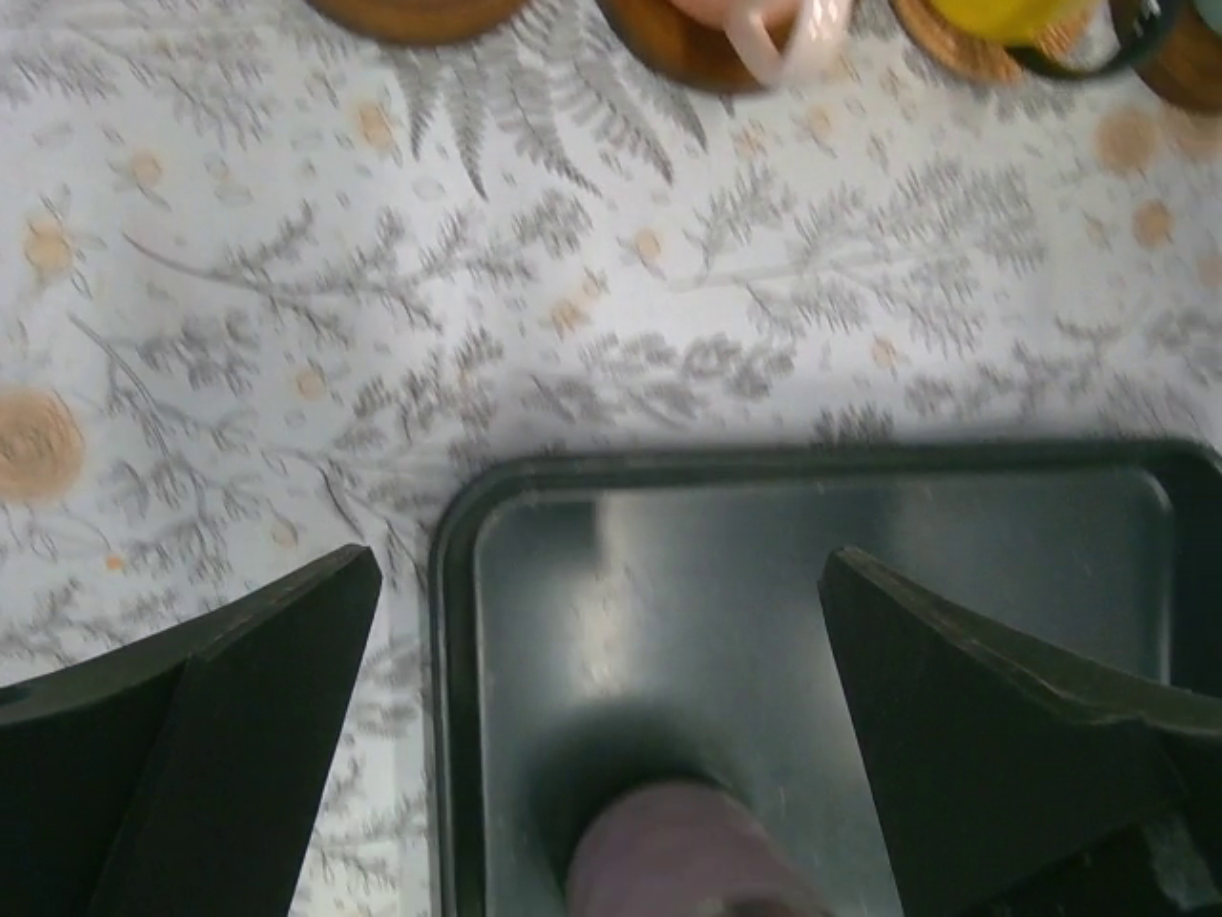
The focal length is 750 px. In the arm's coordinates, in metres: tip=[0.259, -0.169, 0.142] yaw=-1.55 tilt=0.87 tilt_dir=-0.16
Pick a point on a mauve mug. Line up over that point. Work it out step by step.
Mauve mug: pixel (673, 849)
Spot straight below the gripper: (530, 507)
Offset right in the picture: about 0.040 m
Offset up in the picture: about -0.108 m
Picture right, in the arm's axes = (cos(yaw), sin(yaw)) = (cos(-1.55), sin(-1.55)) = (0.021, -1.000)
Picture up, in the arm's axes = (-sin(yaw), cos(yaw)) = (1.000, 0.021)
Move = offset right * picture right + offset up * picture up = 0.040 * (0.021, -1.000) + (-0.108) * (1.000, 0.021) = (-0.107, -0.042) m
New position = tip + move = (0.259, -0.169) + (-0.107, -0.042) = (0.152, -0.211) m
Length of the move = sqrt((-0.107)^2 + (-0.042)^2) = 0.115 m
Lined up to begin with (within 0.02 m)? 0.115 >= 0.02, so no
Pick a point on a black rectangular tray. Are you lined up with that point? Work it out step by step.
Black rectangular tray: pixel (625, 619)
Spot straight below the gripper: (530, 507)
Offset right in the picture: about 0.036 m
Offset up in the picture: about -0.045 m
Picture right, in the arm's axes = (cos(yaw), sin(yaw)) = (cos(-1.55), sin(-1.55)) = (0.021, -1.000)
Picture up, in the arm's axes = (-sin(yaw), cos(yaw)) = (1.000, 0.021)
Move = offset right * picture right + offset up * picture up = 0.036 * (0.021, -1.000) + (-0.045) * (1.000, 0.021) = (-0.044, -0.037) m
New position = tip + move = (0.259, -0.169) + (-0.044, -0.037) = (0.215, -0.206) m
Length of the move = sqrt((-0.044)^2 + (-0.037)^2) = 0.057 m
Lined up (within 0.02 m)? 0.057 >= 0.02, so no
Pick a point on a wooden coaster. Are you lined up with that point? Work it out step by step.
Wooden coaster: pixel (982, 62)
Spot straight below the gripper: (530, 507)
Offset right in the picture: about 0.185 m
Offset up in the picture: about 0.182 m
Picture right, in the arm's axes = (cos(yaw), sin(yaw)) = (cos(-1.55), sin(-1.55)) = (0.021, -1.000)
Picture up, in the arm's axes = (-sin(yaw), cos(yaw)) = (1.000, 0.021)
Move = offset right * picture right + offset up * picture up = 0.185 * (0.021, -1.000) + 0.182 * (1.000, 0.021) = (0.186, -0.181) m
New position = tip + move = (0.259, -0.169) + (0.186, -0.181) = (0.445, -0.350) m
Length of the move = sqrt(0.186^2 + (-0.181)^2) = 0.260 m
Lined up (within 0.02 m)? 0.260 >= 0.02, so no
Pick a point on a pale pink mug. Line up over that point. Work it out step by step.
Pale pink mug: pixel (821, 48)
Spot straight below the gripper: (530, 507)
Offset right in the picture: about 0.075 m
Offset up in the picture: about 0.136 m
Picture right, in the arm's axes = (cos(yaw), sin(yaw)) = (cos(-1.55), sin(-1.55)) = (0.021, -1.000)
Picture up, in the arm's axes = (-sin(yaw), cos(yaw)) = (1.000, 0.021)
Move = offset right * picture right + offset up * picture up = 0.075 * (0.021, -1.000) + 0.136 * (1.000, 0.021) = (0.138, -0.072) m
New position = tip + move = (0.259, -0.169) + (0.138, -0.072) = (0.397, -0.241) m
Length of the move = sqrt(0.138^2 + (-0.072)^2) = 0.156 m
Lined up to begin with (within 0.02 m)? 0.156 >= 0.02, so no
